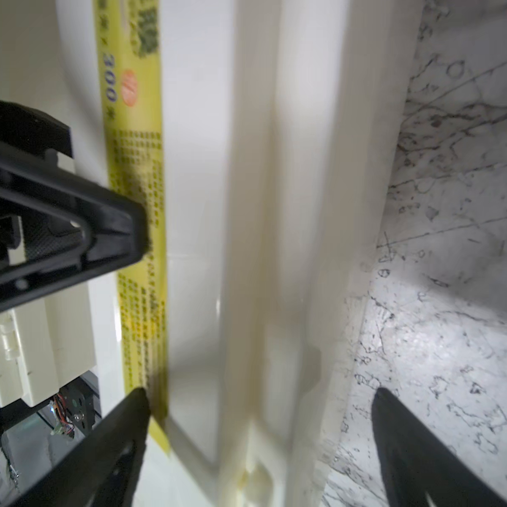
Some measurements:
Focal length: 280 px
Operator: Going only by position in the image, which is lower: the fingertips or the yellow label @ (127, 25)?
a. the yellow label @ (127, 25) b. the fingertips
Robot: b.
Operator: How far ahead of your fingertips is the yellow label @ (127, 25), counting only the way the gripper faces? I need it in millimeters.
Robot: 22 millimeters.
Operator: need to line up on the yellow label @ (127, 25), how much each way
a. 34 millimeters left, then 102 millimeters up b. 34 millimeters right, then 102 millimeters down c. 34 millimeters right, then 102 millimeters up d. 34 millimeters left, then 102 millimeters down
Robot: a.
